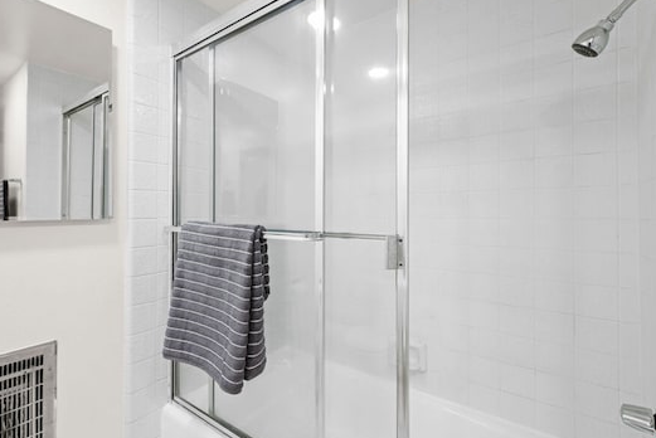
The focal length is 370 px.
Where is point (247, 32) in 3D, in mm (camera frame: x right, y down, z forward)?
(-292, -673, 1289)

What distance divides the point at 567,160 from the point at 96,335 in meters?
1.92

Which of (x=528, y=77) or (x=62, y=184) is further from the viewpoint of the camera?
(x=528, y=77)

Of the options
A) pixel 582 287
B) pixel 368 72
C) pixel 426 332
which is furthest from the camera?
pixel 426 332

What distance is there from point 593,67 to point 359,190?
1081 millimetres

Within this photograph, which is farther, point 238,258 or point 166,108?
point 166,108

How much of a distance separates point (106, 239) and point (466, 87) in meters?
1.66

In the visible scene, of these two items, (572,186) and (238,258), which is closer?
(238,258)

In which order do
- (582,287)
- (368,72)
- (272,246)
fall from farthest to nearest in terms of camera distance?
(582,287) > (272,246) > (368,72)

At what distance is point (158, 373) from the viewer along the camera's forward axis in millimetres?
1556

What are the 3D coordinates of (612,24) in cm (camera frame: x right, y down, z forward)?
(74, -51, 99)

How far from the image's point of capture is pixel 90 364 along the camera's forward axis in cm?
134

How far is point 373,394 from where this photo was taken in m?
0.98

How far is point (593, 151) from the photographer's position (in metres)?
1.40

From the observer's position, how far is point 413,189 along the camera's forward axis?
1.85 metres

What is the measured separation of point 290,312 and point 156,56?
4.05ft

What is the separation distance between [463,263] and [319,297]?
0.92 metres

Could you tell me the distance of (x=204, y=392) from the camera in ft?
4.75

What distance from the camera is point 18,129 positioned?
1115mm

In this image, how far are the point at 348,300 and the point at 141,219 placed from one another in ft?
3.22

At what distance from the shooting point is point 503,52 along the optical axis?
62.0 inches

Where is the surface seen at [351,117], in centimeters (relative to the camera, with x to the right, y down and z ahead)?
(6, -28, 101)

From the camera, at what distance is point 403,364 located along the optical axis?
921mm
